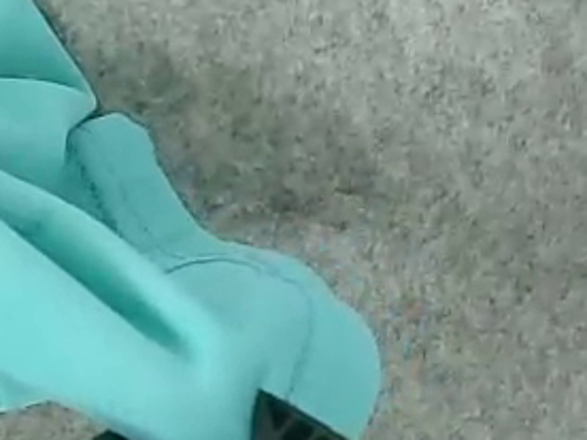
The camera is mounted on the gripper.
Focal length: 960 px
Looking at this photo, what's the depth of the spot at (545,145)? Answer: about 29.9 cm
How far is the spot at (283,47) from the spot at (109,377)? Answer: about 16.2 cm
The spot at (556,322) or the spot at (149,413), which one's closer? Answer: the spot at (149,413)
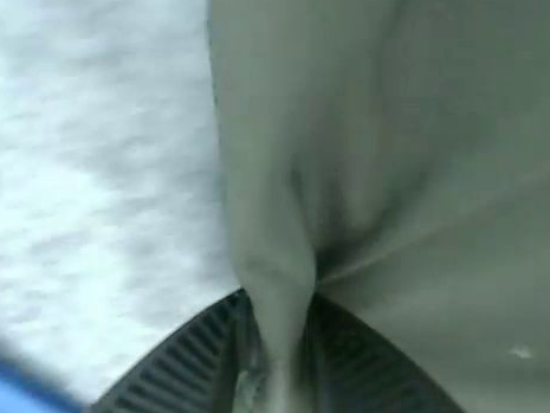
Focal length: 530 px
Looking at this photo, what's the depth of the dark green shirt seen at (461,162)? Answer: about 10.9 cm
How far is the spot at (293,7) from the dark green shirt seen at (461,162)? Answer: about 4.6 cm
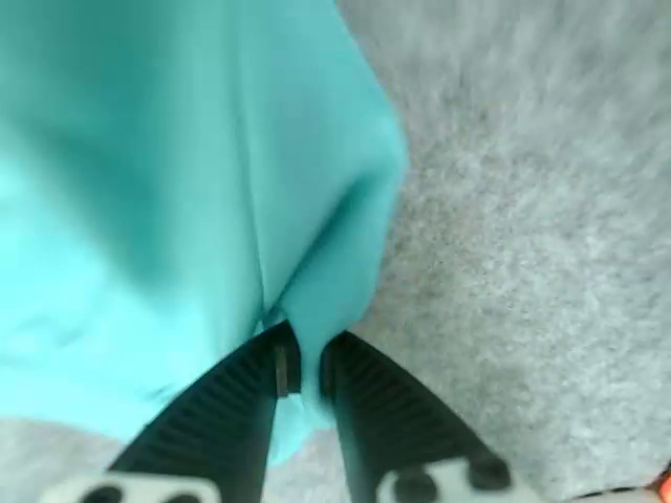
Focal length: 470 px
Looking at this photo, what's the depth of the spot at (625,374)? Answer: about 18.2 cm
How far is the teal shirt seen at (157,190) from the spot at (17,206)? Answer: about 3.8 cm
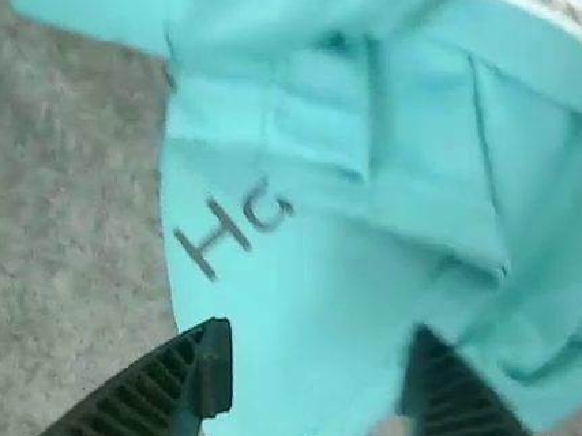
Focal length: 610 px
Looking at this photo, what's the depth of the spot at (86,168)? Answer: about 18.7 cm
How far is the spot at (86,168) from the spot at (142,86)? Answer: about 3.0 cm
